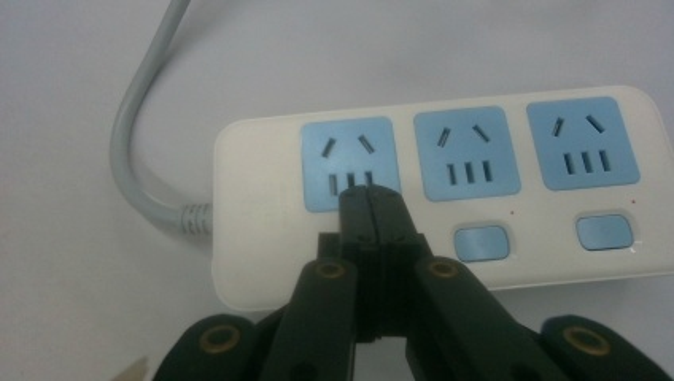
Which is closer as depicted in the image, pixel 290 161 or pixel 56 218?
pixel 290 161

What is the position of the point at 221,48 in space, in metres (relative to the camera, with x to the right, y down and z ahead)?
(-0.058, -0.072, 0.174)

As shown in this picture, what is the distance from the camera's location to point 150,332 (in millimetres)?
141

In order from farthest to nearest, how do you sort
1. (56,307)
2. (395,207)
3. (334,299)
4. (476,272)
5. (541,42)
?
(541,42)
(56,307)
(476,272)
(395,207)
(334,299)

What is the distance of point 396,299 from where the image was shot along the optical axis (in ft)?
0.261

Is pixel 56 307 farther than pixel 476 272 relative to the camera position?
Yes

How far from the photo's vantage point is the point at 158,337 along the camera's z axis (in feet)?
0.460

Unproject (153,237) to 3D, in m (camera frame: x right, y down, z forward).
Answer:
(-0.080, 0.021, 0.151)

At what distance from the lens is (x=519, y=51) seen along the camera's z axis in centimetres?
16.9

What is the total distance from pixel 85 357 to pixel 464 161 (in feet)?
0.553

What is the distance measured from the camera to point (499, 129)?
0.414 feet

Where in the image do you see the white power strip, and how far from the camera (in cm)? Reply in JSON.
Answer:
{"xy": [445, 197], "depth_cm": 12.1}

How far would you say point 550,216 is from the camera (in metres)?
0.118

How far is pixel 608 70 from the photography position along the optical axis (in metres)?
0.165

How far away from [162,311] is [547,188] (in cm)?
15.6

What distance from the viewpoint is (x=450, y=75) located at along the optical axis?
0.166 meters

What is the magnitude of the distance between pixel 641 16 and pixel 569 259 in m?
0.144

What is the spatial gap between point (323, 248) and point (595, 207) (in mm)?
98
